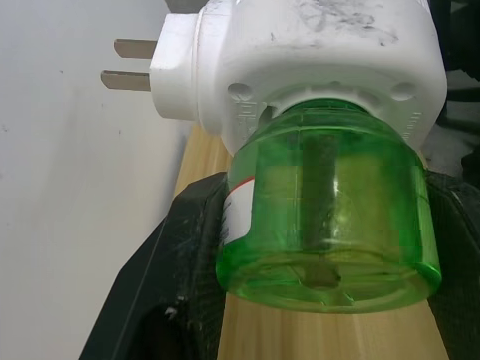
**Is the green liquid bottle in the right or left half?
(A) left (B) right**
(B)

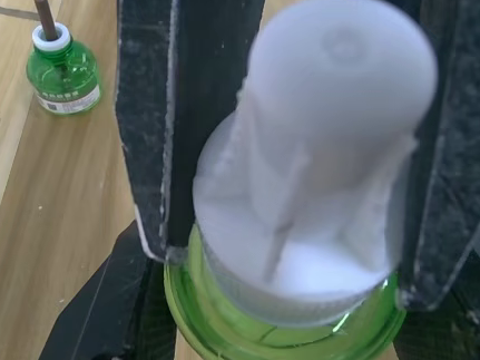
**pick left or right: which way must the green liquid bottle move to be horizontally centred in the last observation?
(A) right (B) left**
(A)

